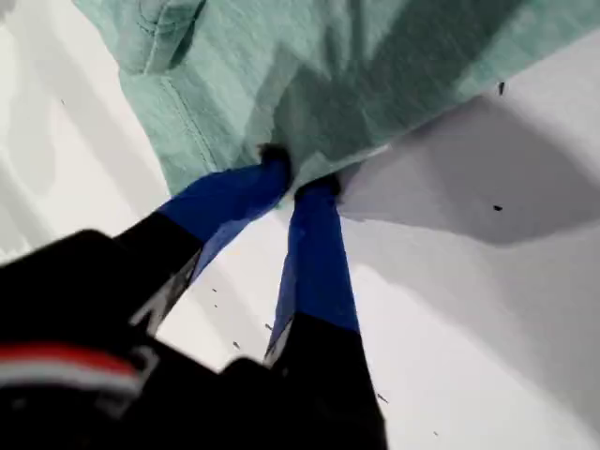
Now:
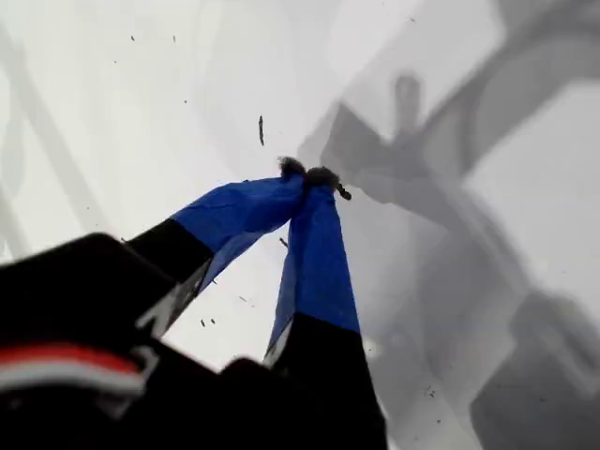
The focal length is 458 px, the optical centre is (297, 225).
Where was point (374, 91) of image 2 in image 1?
out of view
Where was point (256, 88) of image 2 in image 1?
out of view
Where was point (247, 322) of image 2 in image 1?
out of view
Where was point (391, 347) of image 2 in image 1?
out of view
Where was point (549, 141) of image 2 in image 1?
out of view
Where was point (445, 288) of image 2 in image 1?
out of view
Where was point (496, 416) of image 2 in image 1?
out of view
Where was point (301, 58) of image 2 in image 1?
out of view
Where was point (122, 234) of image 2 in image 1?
hidden
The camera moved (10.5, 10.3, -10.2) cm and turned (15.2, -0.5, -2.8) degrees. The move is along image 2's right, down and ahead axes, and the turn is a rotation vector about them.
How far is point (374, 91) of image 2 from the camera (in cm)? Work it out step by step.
In image 1: out of view, so can't triangulate
Estimated depth ≈ 14.9 cm
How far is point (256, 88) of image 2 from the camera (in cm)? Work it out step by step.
In image 1: out of view, so can't triangulate
Estimated depth ≈ 18.3 cm
